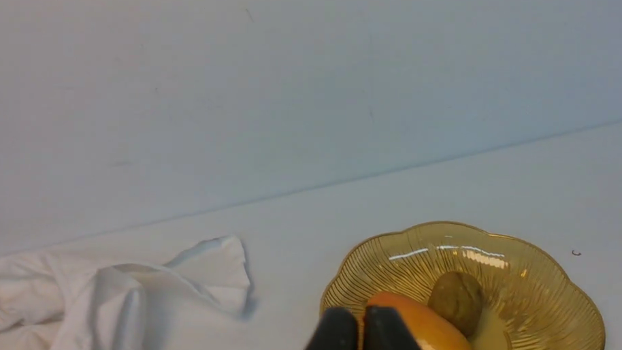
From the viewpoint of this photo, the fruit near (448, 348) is 49 centimeters away.
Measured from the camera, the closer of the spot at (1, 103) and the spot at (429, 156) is the spot at (1, 103).
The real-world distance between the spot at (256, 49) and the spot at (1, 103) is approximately 24 centimeters.
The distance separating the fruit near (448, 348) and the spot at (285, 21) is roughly 35 centimeters.
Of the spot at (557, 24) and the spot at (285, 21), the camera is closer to the spot at (285, 21).
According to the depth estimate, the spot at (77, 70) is 58 centimeters from the camera.
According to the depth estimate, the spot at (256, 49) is 62 centimeters from the camera.
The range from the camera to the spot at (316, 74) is 66 centimeters.
